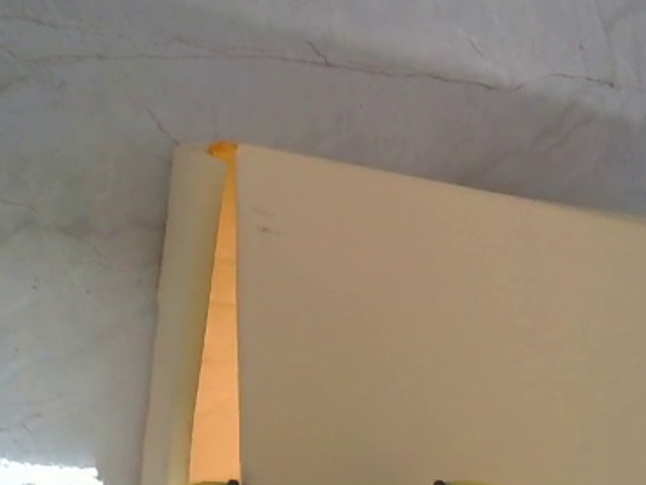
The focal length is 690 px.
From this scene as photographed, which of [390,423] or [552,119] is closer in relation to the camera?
[390,423]

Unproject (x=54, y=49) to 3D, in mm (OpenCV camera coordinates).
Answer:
(-56, -40, 144)

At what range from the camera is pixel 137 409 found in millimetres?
164

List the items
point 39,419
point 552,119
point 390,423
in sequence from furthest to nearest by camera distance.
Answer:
point 552,119 > point 39,419 > point 390,423

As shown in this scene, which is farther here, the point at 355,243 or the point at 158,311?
the point at 158,311

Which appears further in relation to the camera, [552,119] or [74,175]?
[552,119]

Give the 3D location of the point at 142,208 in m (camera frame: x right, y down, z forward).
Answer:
(-0.041, -0.008, 0.157)

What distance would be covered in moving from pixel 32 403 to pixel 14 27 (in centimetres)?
8.1

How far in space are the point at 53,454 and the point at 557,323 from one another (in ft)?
0.381

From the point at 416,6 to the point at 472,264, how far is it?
76 mm

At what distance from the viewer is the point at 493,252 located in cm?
14.4

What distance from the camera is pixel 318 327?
114 millimetres

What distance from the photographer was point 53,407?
0.156 meters

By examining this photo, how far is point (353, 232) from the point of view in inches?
5.29

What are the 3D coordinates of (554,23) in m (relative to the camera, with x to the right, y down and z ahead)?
(0.066, -0.063, 0.197)

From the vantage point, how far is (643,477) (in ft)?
0.378

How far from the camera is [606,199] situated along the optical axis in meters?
0.217

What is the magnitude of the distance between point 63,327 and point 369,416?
8.2 centimetres

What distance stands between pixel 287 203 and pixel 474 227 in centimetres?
4.2

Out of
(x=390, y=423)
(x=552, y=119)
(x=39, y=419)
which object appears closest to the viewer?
(x=390, y=423)

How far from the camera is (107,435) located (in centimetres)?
16.2

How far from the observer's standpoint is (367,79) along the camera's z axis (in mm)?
175

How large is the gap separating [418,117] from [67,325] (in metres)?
0.102
